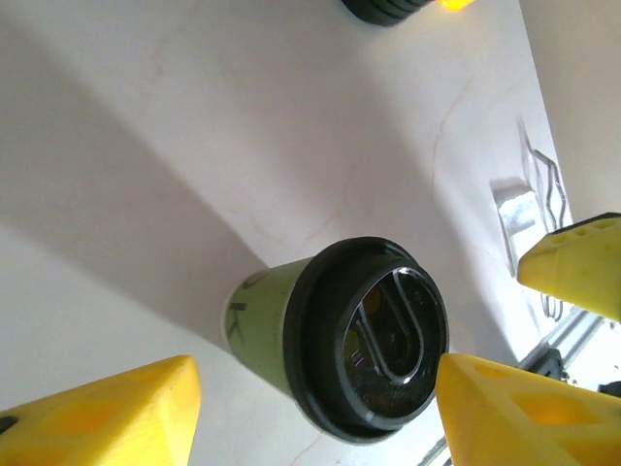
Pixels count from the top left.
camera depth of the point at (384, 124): 35.2 cm
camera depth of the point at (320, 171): 30.3 cm
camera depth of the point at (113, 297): 20.9 cm
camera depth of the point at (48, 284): 19.3 cm
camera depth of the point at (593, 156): 57.4 cm
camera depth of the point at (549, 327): 48.9 cm
